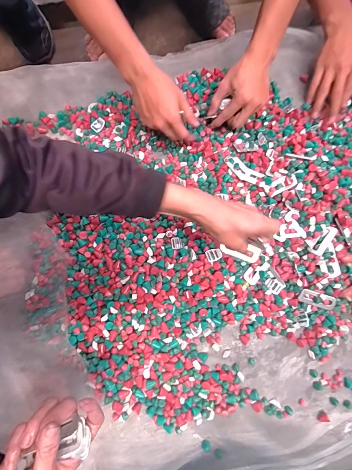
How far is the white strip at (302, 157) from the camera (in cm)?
50.3
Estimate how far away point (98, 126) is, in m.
0.51
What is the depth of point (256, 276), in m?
0.48
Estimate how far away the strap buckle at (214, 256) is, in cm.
46.5
